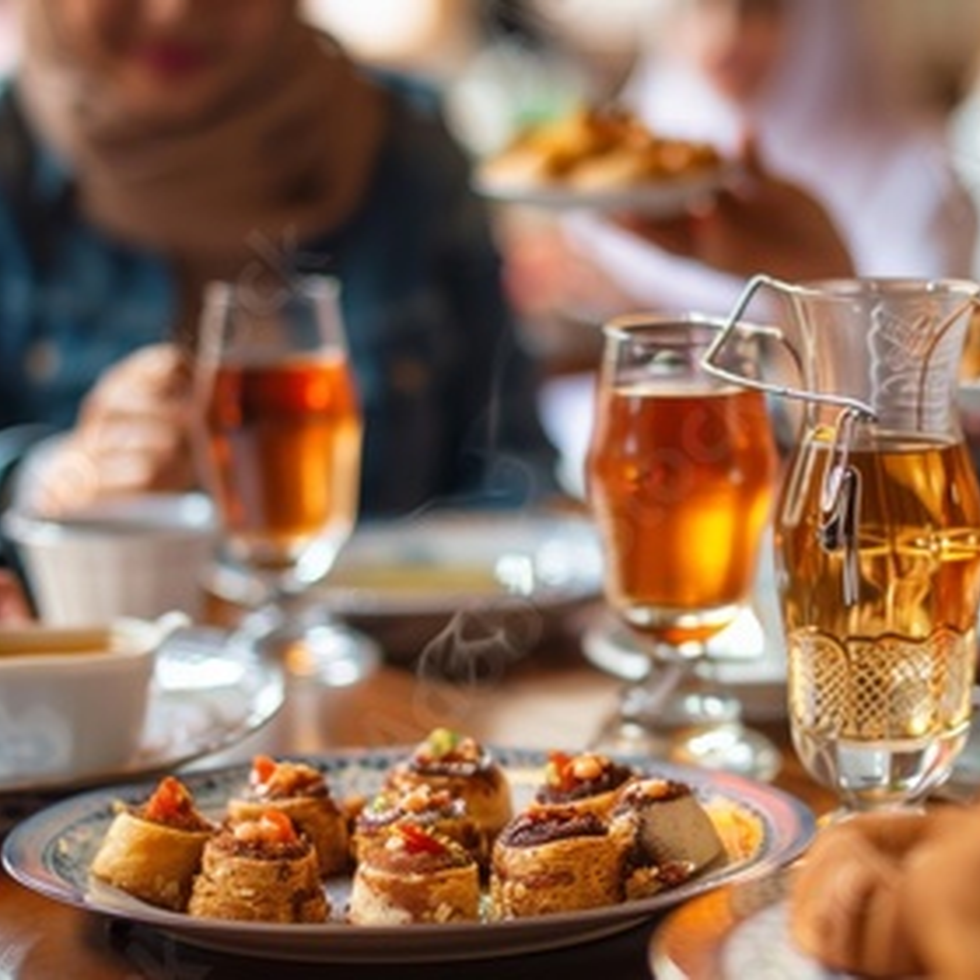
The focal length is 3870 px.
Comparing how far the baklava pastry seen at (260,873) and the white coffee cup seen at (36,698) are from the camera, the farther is the white coffee cup.
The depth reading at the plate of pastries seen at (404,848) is 4.1 feet.
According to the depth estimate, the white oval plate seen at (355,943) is 4.0 feet from the camera.
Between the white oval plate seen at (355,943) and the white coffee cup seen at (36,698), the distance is 0.8 feet.
